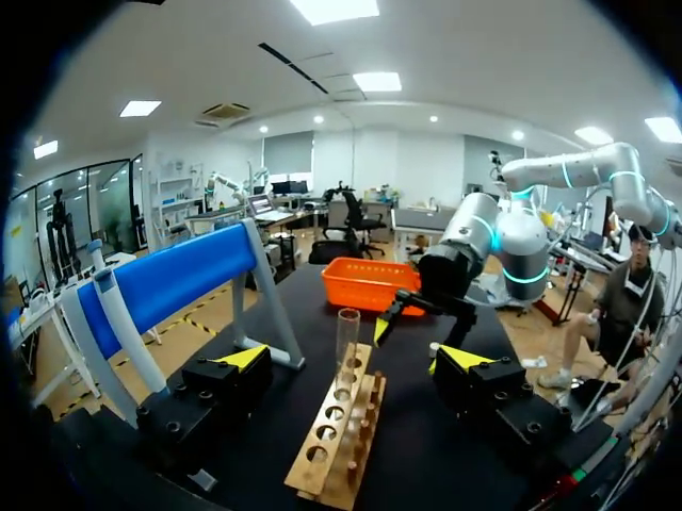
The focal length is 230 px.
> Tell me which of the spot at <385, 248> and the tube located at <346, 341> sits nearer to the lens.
That's the tube located at <346, 341>.
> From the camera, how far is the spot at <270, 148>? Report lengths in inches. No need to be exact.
I'd estimate 208 in.
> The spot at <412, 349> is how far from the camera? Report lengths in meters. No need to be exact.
Close to 0.45 m.
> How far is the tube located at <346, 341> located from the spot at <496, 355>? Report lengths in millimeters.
Roughly 407 mm in a straight line.
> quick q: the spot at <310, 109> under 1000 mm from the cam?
no
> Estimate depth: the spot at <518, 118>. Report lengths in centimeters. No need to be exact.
About 244 cm from the camera.
